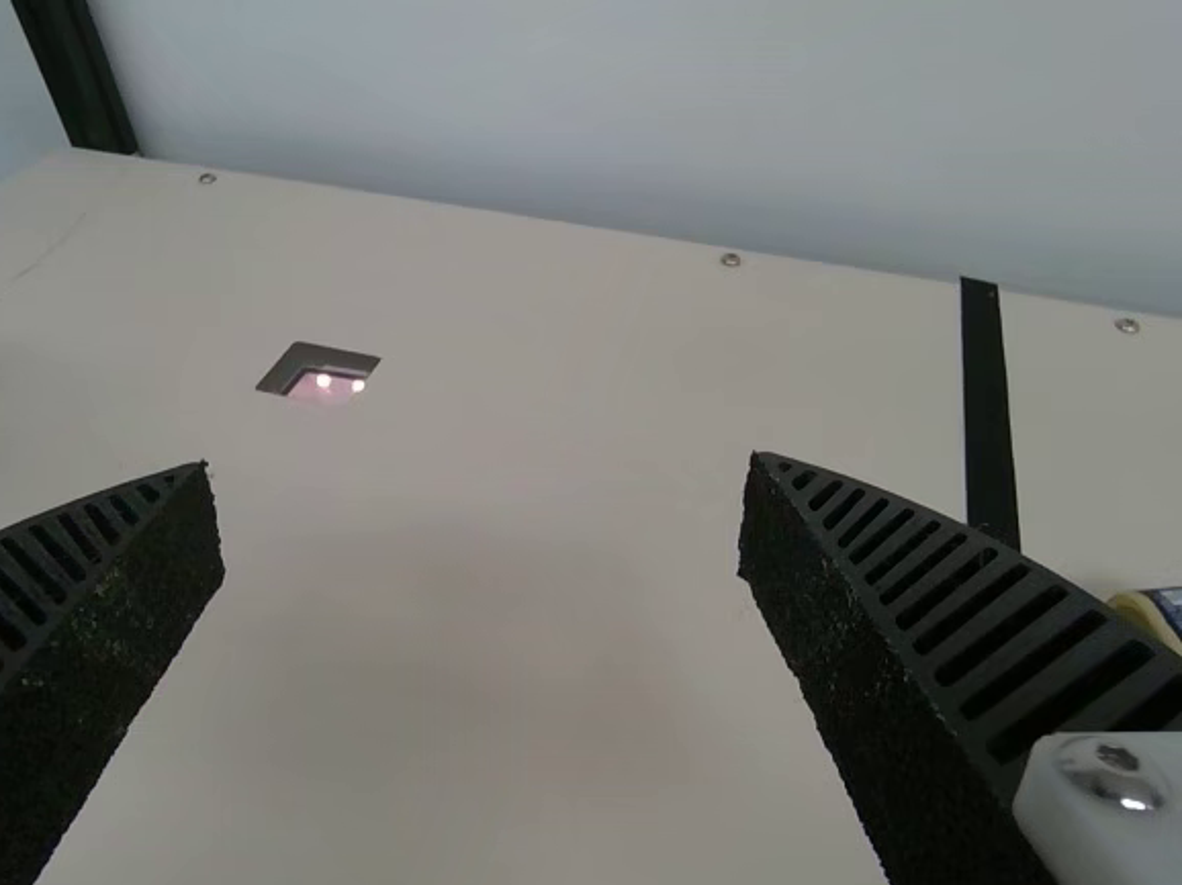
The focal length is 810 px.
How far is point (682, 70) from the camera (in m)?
0.558
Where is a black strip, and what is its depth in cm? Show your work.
Pixel: (62, 31)
Endpoints: (48, 87), (107, 63)
Apparent size = √((107 - 48)² + (87 - 63)²) = 64 px
True size ≈ 5.6 cm
Depth = focal length × true size / apparent size = 810 × 5.6 / 64 = 70.9 cm
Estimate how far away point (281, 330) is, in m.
0.529
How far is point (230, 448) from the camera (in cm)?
45.3
